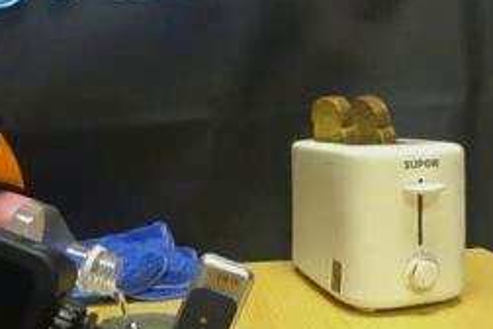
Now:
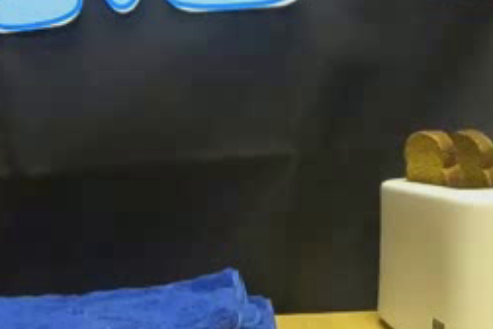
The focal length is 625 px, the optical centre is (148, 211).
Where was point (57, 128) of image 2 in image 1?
[2, 98]
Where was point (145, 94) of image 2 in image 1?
[80, 68]
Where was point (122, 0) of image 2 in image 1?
out of view
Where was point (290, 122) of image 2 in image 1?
[210, 91]
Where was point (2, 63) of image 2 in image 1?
out of view
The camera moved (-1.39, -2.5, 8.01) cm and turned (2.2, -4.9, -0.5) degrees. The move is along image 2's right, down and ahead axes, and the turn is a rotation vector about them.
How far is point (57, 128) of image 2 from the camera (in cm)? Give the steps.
Match in image 1: (2, 98)
Lens distortion: too large to triangulate
Estimated depth ≈ 67.1 cm
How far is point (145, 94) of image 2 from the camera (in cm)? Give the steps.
Match in image 1: (80, 68)
Lens distortion: too large to triangulate
Estimated depth ≈ 65.7 cm
